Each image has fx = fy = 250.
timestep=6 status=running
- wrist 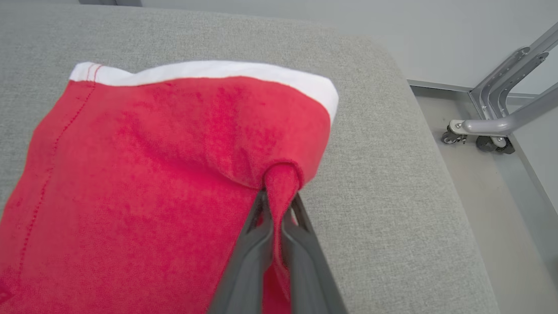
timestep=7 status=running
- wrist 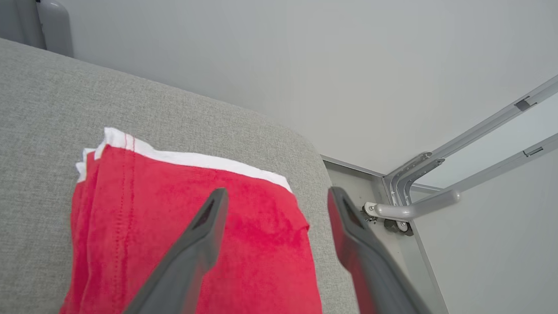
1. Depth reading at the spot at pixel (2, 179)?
0.14 meters.
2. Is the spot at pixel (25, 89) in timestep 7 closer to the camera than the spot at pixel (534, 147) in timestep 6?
Yes.
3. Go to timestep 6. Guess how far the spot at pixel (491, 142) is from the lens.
0.75 meters.
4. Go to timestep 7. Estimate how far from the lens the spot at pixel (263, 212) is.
0.19 meters.
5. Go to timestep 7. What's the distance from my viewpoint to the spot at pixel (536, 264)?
0.53 meters.
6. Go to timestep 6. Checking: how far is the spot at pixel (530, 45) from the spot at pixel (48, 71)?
1.02 meters.
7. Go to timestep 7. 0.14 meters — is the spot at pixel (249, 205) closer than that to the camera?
No.
